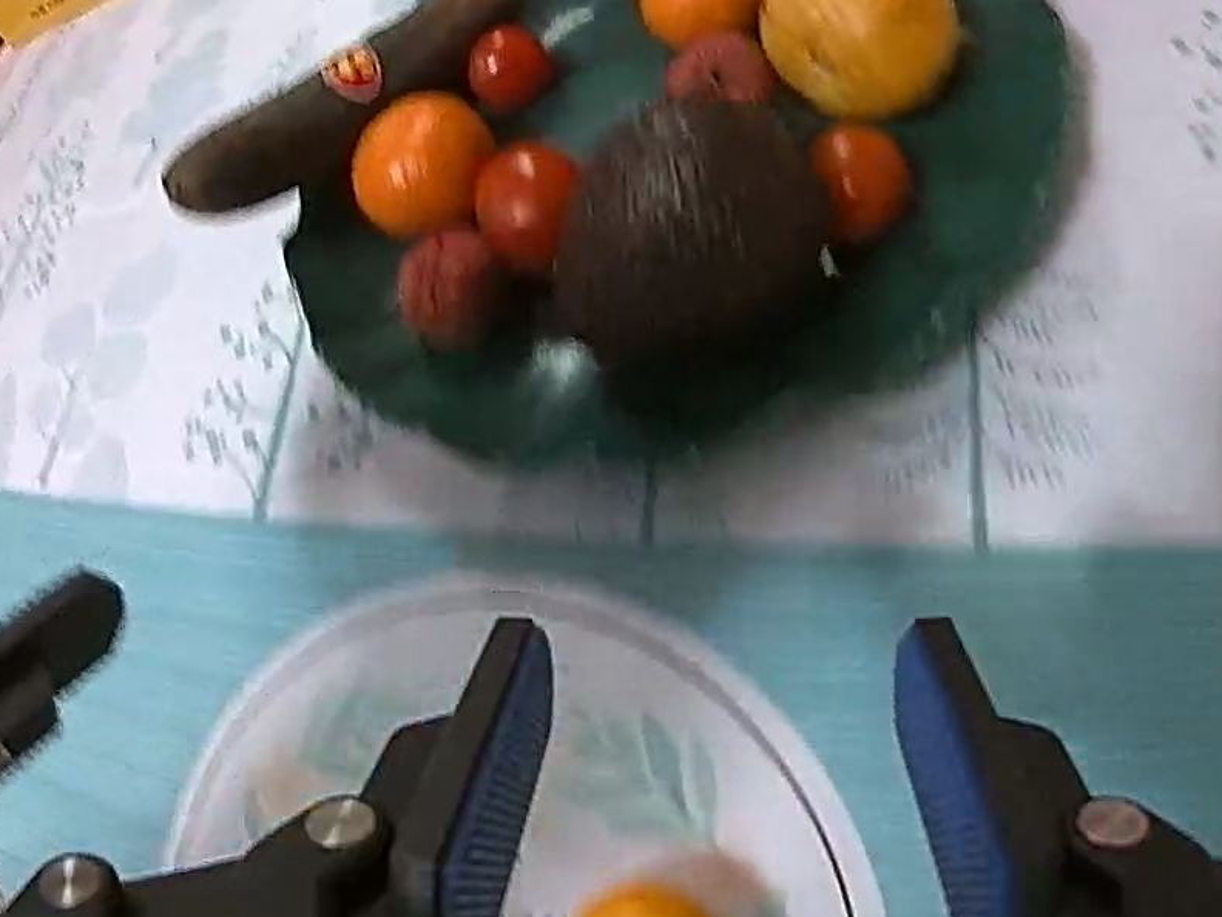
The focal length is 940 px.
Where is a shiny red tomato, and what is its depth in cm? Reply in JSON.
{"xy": [525, 186], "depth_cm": 25.0}
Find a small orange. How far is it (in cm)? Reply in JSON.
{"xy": [421, 152], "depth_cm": 26.1}
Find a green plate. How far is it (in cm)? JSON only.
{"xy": [988, 152], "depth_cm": 23.5}
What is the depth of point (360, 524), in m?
0.252
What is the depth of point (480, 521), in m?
0.242
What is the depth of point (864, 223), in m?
0.231
